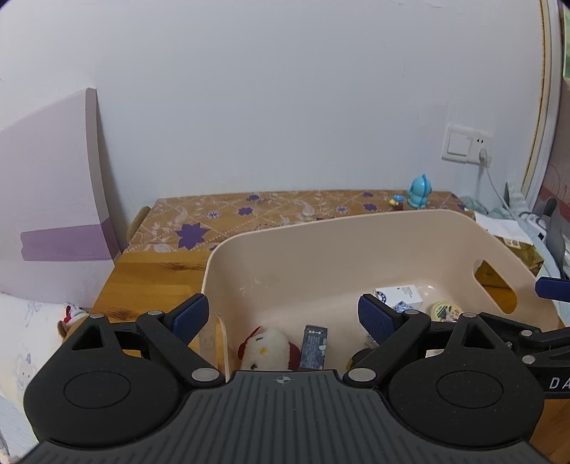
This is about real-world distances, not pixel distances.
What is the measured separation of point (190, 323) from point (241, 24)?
0.500 metres

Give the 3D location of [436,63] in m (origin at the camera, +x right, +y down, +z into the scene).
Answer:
(0.331, -0.368, 0.416)

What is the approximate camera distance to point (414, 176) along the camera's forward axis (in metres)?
0.571

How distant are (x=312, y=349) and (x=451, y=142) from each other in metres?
0.573

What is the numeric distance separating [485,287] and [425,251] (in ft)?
0.492

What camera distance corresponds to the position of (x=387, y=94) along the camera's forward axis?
0.464 meters

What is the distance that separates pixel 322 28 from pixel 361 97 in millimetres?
162

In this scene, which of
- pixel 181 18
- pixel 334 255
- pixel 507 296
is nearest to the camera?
pixel 334 255

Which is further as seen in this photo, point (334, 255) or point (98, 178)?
point (98, 178)

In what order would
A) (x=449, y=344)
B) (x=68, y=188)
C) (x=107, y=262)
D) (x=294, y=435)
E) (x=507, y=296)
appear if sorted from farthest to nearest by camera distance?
(x=107, y=262)
(x=68, y=188)
(x=507, y=296)
(x=449, y=344)
(x=294, y=435)

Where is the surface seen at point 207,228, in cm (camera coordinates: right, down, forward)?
(-13.6, -1.0, 45.9)

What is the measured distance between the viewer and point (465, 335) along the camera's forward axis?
0.073 meters

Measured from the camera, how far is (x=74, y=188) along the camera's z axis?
43.2cm

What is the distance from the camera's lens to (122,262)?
0.382m

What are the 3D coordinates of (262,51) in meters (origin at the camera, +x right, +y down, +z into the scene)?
(-0.041, -0.338, 0.408)

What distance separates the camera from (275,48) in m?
0.406

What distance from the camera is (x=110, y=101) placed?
0.421m

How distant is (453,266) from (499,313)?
92 mm

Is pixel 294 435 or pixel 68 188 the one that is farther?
pixel 68 188

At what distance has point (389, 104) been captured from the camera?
47.5 cm

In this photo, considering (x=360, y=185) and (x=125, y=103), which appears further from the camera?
(x=360, y=185)

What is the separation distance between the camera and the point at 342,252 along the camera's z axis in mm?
276

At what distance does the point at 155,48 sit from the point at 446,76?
612 mm
